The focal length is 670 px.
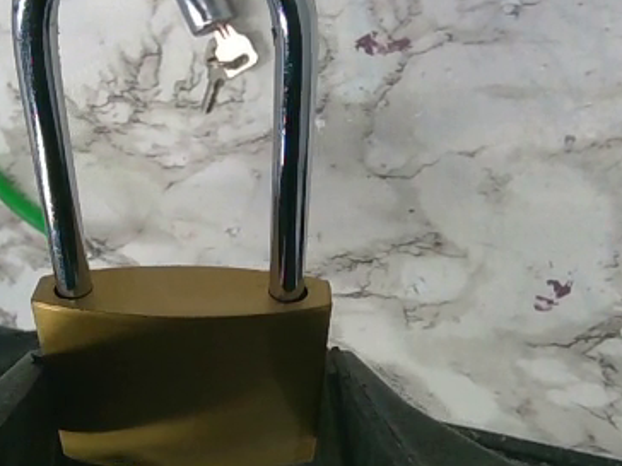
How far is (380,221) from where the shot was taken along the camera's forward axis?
33.9cm

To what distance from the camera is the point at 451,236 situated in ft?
1.059

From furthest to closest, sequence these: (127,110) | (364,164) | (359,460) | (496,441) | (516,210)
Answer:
1. (127,110)
2. (496,441)
3. (364,164)
4. (516,210)
5. (359,460)

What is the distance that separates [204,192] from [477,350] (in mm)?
174

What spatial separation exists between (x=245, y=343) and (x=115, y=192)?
1.095ft

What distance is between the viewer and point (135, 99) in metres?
0.385

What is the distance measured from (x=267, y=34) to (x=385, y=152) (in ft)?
0.259

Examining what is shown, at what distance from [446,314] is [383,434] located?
0.257 metres

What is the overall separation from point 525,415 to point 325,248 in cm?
13.2

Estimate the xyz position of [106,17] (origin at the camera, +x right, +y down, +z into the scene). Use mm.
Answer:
(-114, -120, 368)

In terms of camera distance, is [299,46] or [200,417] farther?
[200,417]

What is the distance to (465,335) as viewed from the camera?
34.4 cm

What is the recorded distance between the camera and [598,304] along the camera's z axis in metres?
0.302

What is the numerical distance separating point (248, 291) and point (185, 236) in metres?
0.297

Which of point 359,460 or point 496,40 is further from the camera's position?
point 496,40

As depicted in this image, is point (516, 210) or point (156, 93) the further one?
point (156, 93)

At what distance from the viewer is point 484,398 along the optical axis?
35.6 cm

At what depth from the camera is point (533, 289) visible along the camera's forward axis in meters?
0.314

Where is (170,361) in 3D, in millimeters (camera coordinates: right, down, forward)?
(-27, 24, 124)

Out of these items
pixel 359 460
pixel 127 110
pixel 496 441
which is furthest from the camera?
pixel 127 110

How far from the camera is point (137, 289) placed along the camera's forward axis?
12.7cm

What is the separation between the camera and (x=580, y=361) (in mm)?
319

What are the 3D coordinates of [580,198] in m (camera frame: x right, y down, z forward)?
(0.107, -0.013, 0.285)
